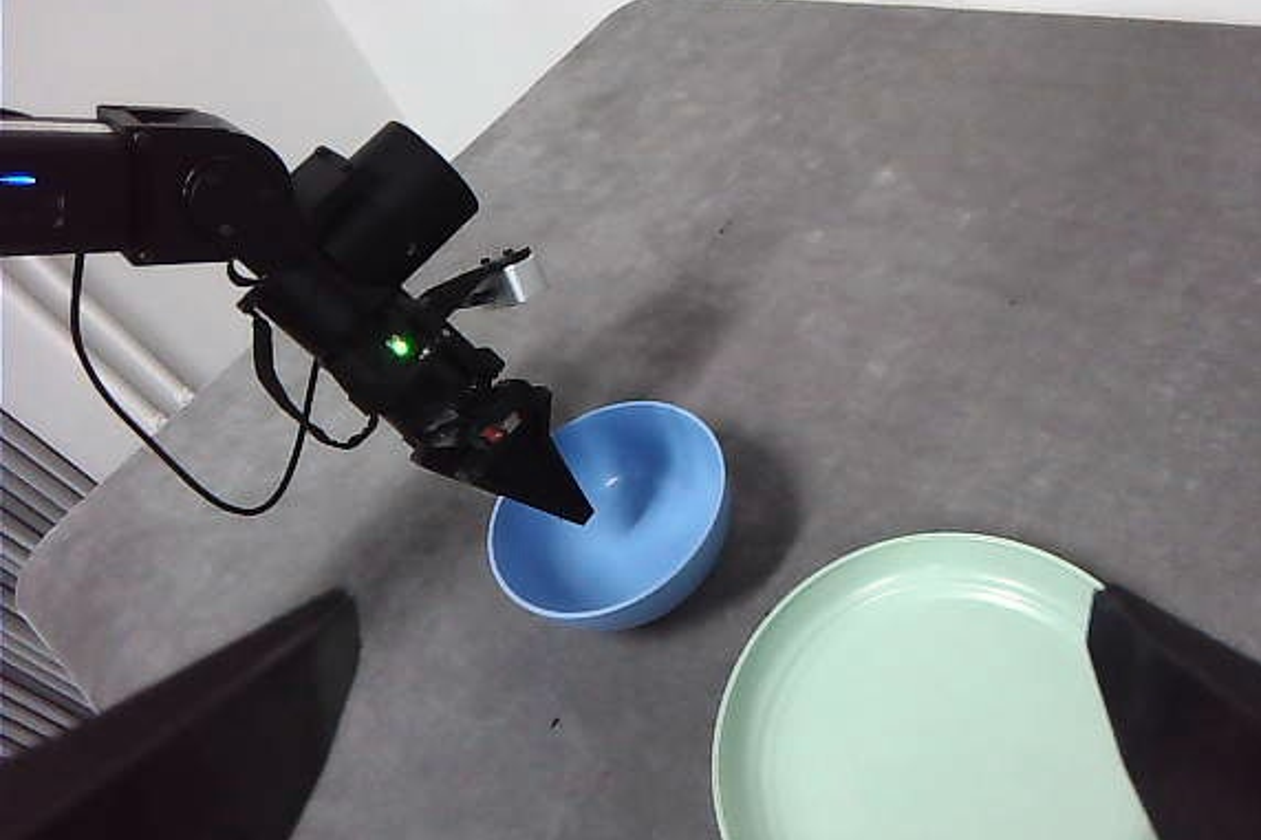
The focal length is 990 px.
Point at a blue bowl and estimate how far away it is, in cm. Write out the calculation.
Position in the image: (644, 459)
Endpoints: (539, 613), (699, 422)
Size in the image = √((699 − 539)² + (613 − 422)²) = 249 px
Actual size ≈ 13.1 cm
Depth = focal length × actual size ÷ size in the image = 990 × 13.1 ÷ 249 = 52.1 cm
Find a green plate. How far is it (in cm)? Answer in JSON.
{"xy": [918, 759], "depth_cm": 43.4}
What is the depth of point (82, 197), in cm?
36.9
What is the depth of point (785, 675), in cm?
47.2
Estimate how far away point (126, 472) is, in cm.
76.7
